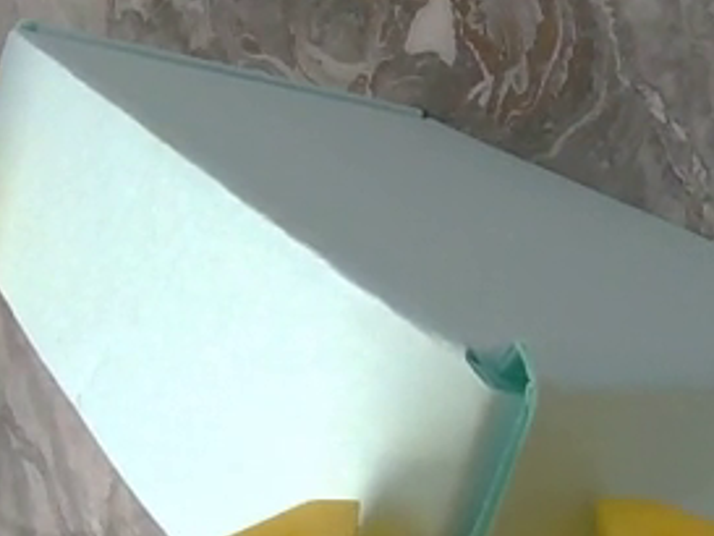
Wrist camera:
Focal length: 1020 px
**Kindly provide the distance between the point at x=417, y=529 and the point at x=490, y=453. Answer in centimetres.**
1 centimetre

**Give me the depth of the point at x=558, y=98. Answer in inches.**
9 inches

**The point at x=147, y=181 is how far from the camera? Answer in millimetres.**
142 millimetres

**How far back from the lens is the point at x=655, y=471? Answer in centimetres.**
10 centimetres

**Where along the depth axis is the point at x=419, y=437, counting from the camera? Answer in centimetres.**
9 centimetres

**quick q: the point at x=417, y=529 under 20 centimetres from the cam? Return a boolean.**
True

